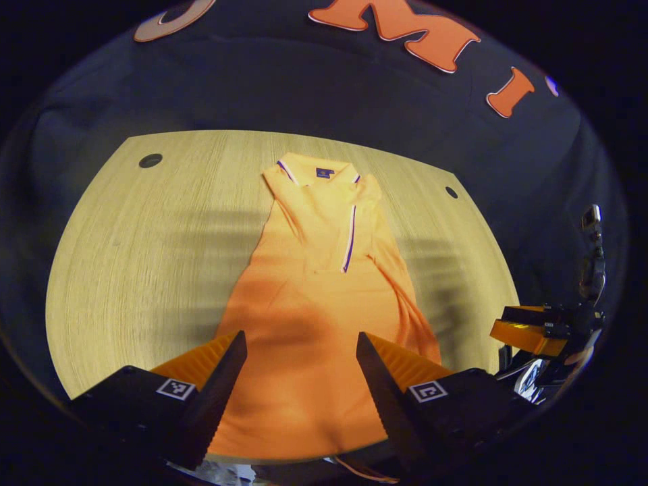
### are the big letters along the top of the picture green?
no, the big letters up there are orange.

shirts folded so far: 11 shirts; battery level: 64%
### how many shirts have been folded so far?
11 shirts

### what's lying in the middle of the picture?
it's an orange polo shirt with a striped collar.

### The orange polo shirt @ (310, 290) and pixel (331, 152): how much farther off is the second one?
Pixel (331, 152) sits 22.1 cm further back.

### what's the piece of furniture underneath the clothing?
the clothing is lying on a light wood table.

